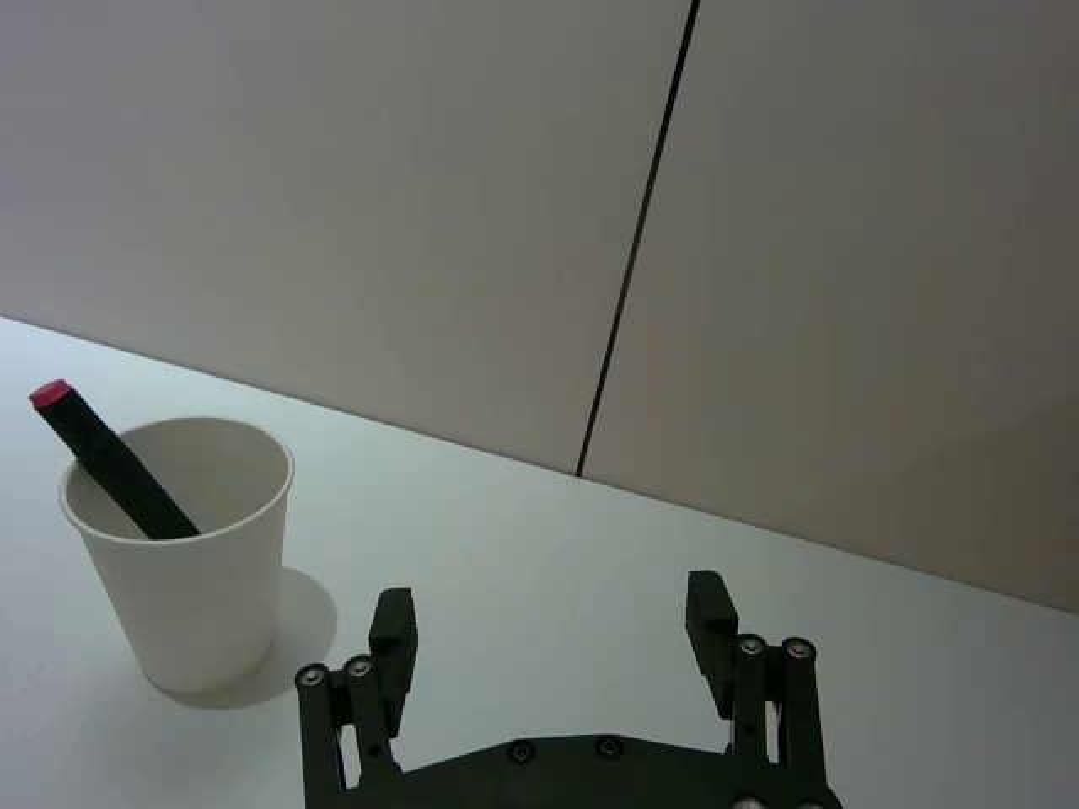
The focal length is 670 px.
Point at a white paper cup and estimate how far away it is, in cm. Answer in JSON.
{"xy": [193, 599], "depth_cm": 27.2}
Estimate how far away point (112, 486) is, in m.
0.28
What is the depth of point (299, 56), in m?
0.40
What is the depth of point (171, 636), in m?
0.28
